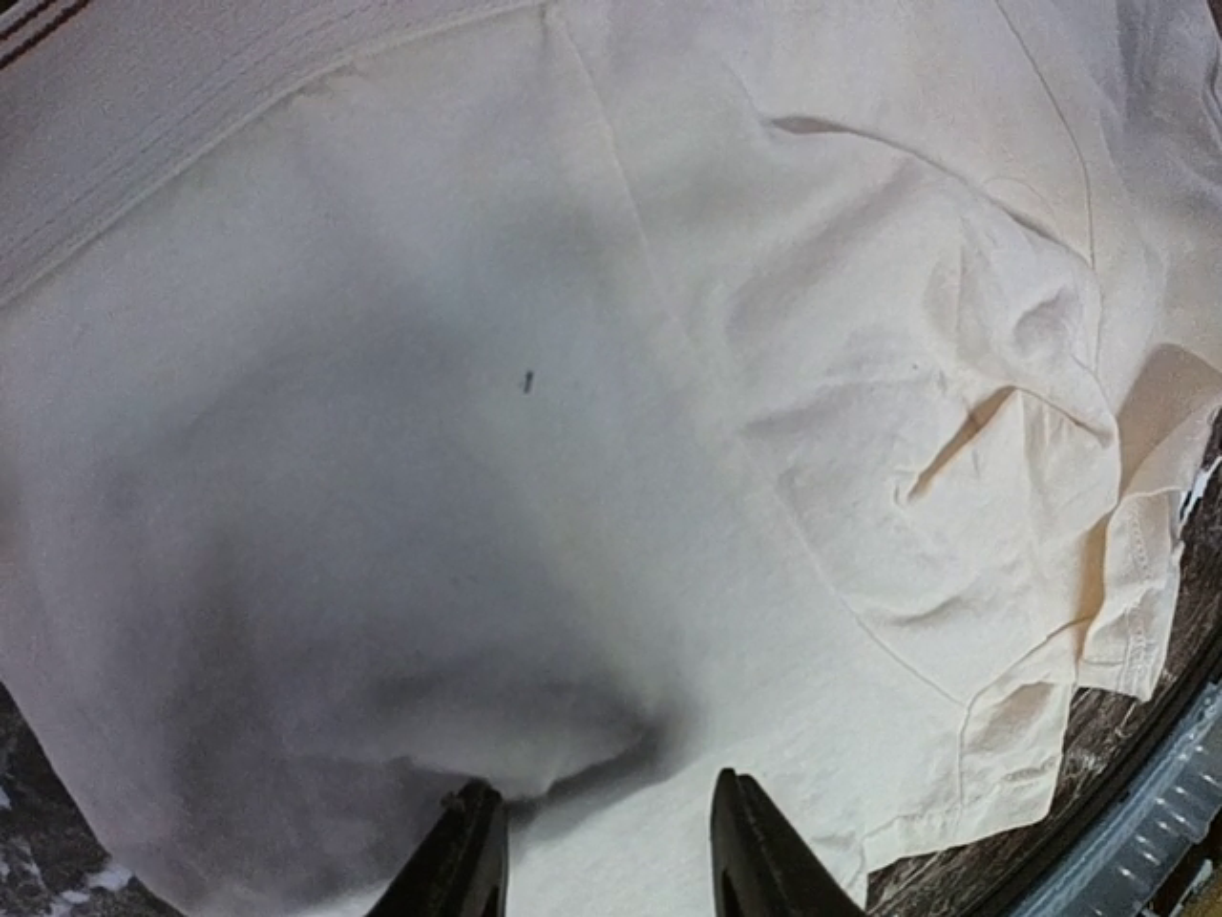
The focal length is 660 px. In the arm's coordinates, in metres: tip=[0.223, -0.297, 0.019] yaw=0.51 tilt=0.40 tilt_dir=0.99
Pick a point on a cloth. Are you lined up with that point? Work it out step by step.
Cloth: at (592, 405)
Spot straight below the gripper: (593, 779)
Offset right in the picture ≈ 0.001 m
Offset up in the picture ≈ 0.061 m
Picture right, in the arm's axes = (cos(yaw), sin(yaw)) = (cos(0.51), sin(0.51)) = (0.873, 0.488)
Picture up, in the arm's axes = (-sin(yaw), cos(yaw)) = (-0.488, 0.873)
Move = offset right · picture right + offset up · picture up = 0.001 · (0.873, 0.488) + 0.061 · (-0.488, 0.873) = (-0.029, 0.054) m
Goal = tip + move = (0.223, -0.297) + (-0.029, 0.054) = (0.194, -0.243) m
Length of the move = √((-0.029)² + 0.054²) = 0.061 m
Lined up (within 0.02 m)? 0.061 ≥ 0.02, so no
